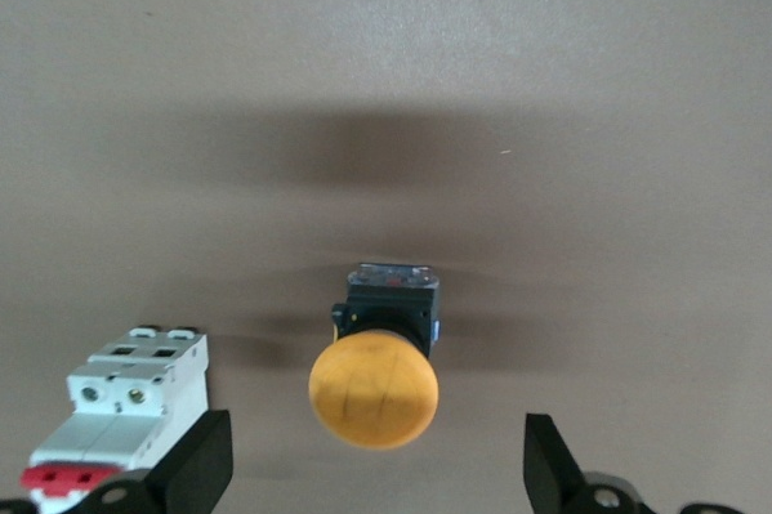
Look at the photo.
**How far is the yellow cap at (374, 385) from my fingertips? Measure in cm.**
2.7

